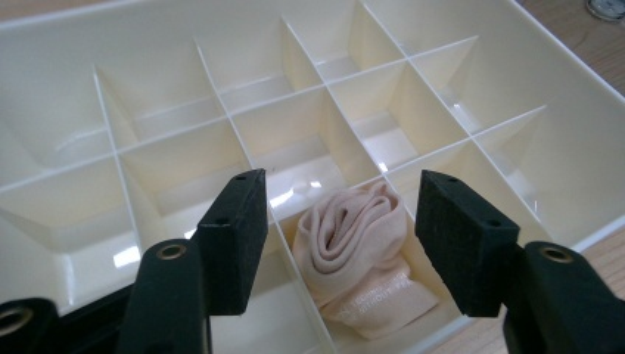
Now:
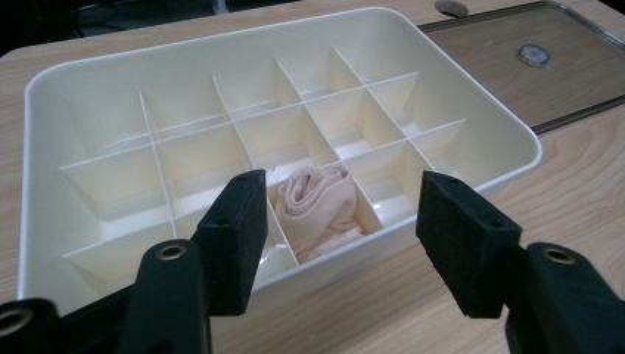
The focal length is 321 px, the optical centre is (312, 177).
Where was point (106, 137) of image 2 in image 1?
[58, 133]
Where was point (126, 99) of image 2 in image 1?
[75, 81]
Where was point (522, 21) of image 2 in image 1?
out of view
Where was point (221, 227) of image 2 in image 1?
on the gripper
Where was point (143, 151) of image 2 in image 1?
[102, 163]
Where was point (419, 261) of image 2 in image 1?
hidden
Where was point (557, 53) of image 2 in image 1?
out of view
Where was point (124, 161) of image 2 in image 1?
[76, 178]
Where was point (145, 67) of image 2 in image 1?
[96, 34]
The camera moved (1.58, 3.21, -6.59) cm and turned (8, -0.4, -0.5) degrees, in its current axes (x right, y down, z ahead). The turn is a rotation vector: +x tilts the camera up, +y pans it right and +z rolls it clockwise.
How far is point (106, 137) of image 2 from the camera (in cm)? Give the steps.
Match in image 1: (58, 133)
Lens distortion: small
Corrected for the turn = (58, 133) rotated by (-8, 0.4, 0.5) degrees = (64, 176)
Parallax in x = 64 - 106 = -42 px
Pixels from centre = 64 - 312 = -248 px
Depth = (focal length * move right - pixels from centre * move ahead) / parallax = (321 * 1.58 - (-248) * (-6.59)) / (-42) = (507.18 - 1634.32) / (-42) = -1127.14 / (-42) = 26.8 cm
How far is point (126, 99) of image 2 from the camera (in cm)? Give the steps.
Match in image 1: (75, 81)
Lens distortion: small
Corrected for the turn = (75, 81) rotated by (-8, 0.4, 0.5) degrees = (86, 127)
Parallax in x = 86 - 126 = -40 px
Pixels from centre = 86 - 312 = -226 px
Depth = (focal length * move right - pixels from centre * move ahead) / parallax = (321 * 1.58 - (-226) * (-6.59)) / (-40) = (507.18 - 1489.34) / (-40) = -982.16 / (-40) = 24.6 cm
